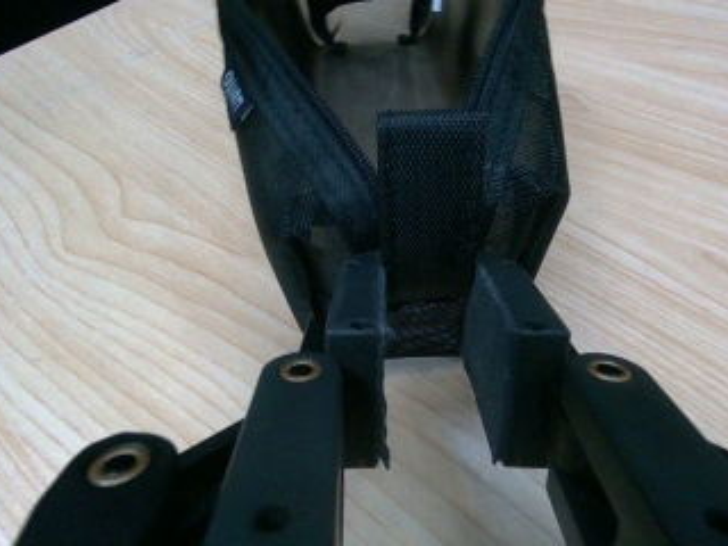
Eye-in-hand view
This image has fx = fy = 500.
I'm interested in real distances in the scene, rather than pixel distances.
Prompt: Kindly provide the distance between the spot at (701, 226) and the spot at (353, 112). A rough figure will do.
Response: 15 cm

Prompt: What distance is the spot at (353, 112) from the camera at? A rough figure will do.
Response: 23 cm

Prompt: What distance separates the spot at (701, 226) from the camera? A rough figure will do.
Response: 17 cm

Prompt: is the spot at (408, 149) closer than 3 cm to the camera
Yes or no?
Response: No

